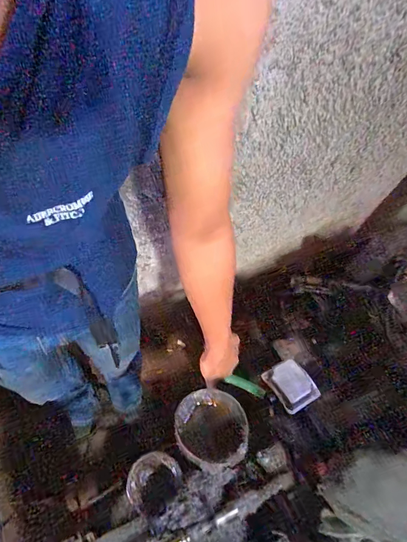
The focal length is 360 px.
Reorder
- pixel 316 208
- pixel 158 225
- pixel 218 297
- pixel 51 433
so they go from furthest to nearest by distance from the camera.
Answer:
1. pixel 316 208
2. pixel 51 433
3. pixel 158 225
4. pixel 218 297

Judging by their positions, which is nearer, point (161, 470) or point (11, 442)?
point (161, 470)

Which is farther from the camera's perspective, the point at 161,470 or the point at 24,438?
the point at 24,438

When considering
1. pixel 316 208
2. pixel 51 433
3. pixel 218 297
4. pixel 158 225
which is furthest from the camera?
pixel 316 208

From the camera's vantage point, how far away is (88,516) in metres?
1.03

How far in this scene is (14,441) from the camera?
1153 mm

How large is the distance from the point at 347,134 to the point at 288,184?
0.688 ft

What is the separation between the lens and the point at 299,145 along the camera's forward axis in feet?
3.27

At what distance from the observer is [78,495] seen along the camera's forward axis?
106.5 centimetres

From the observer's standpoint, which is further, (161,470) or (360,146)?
(360,146)

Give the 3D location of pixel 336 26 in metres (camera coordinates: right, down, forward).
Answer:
(0.276, -0.509, 0.758)

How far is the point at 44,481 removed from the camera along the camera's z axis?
109.6 centimetres

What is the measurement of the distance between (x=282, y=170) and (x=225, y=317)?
65.3 cm

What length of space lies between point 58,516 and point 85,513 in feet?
0.27

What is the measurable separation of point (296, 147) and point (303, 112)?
0.11m

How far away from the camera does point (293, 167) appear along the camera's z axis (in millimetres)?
1058

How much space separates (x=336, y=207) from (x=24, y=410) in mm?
1253

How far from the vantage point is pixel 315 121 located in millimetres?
943

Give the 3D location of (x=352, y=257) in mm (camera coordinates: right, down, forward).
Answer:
(537, -47, 1311)

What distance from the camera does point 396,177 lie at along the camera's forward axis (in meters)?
1.24

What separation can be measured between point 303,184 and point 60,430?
3.548 ft

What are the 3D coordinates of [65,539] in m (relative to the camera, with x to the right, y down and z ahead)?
(-0.382, 0.743, 1.006)

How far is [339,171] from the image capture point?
1.15 m
